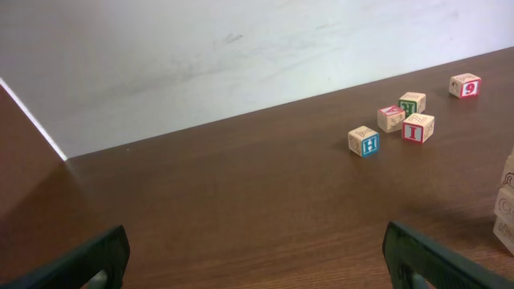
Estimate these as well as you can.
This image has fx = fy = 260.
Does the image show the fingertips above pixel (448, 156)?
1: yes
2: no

2

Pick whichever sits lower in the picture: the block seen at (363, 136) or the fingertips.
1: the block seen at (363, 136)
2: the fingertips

2

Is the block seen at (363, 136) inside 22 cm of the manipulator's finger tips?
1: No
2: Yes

1

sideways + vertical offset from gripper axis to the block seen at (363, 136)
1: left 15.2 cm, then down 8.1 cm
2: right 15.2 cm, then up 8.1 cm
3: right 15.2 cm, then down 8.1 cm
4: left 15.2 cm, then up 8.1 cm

3

